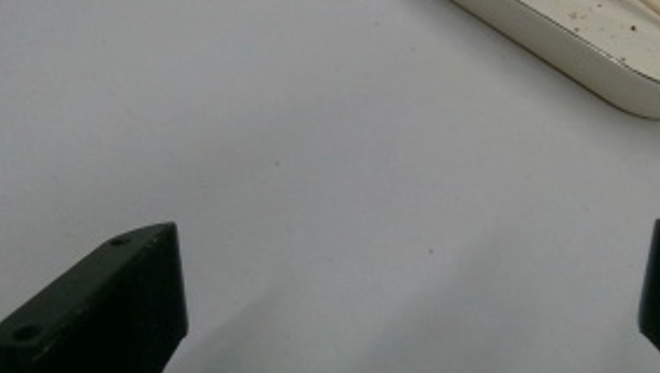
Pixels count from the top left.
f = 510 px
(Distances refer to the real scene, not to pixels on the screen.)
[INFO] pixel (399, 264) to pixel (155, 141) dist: 0.080 m
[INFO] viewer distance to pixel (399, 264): 0.131 m
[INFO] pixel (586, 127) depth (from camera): 0.166 m
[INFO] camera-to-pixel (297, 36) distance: 0.186 m
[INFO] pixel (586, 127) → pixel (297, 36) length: 0.105 m
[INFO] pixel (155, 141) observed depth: 0.152 m
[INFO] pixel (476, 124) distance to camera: 0.164 m
